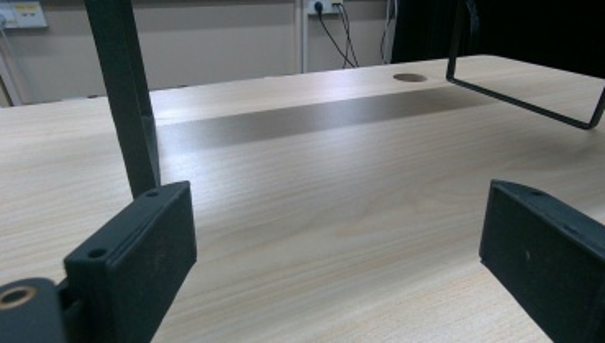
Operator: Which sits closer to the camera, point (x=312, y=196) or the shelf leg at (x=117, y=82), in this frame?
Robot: The shelf leg at (x=117, y=82).
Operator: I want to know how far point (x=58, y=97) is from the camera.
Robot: 123.6 cm.
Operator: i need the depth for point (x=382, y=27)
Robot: 154.7 cm.
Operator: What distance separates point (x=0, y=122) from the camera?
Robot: 33.2 cm.
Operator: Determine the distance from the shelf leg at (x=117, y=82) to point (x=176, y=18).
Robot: 124.6 cm.
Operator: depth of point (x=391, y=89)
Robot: 42.1 cm.
